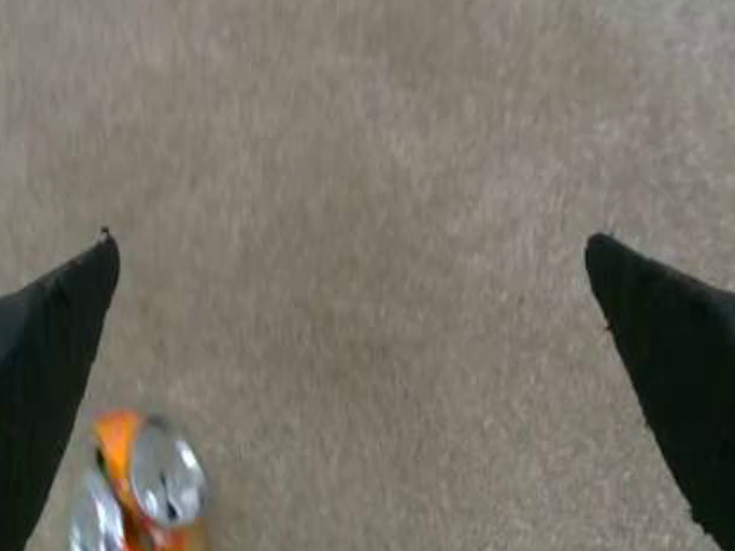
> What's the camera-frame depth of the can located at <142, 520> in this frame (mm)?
273 millimeters
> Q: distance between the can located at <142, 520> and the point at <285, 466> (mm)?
77 millimeters
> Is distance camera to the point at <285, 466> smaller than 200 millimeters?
Nope
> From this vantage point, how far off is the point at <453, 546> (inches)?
11.7 inches
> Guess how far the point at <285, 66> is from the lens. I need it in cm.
42.0 centimeters
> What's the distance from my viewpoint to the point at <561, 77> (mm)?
407 millimeters
